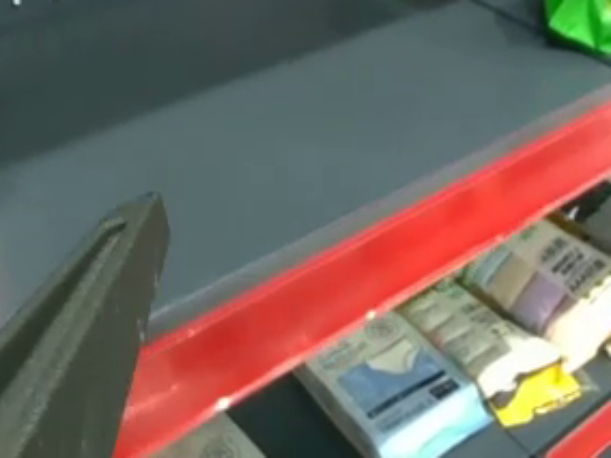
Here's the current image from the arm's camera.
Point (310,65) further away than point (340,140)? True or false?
true
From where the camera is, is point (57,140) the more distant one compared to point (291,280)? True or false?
true
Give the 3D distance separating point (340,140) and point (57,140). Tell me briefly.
About 148 millimeters apart.
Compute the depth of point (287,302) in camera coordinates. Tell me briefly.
About 301 millimeters.
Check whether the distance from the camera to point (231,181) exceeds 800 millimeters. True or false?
false
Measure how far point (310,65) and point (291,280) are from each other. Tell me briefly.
Straight line: 172 millimeters.
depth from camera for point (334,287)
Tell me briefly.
That's 311 millimeters.
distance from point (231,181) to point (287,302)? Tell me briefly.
About 69 millimeters, straight-line.
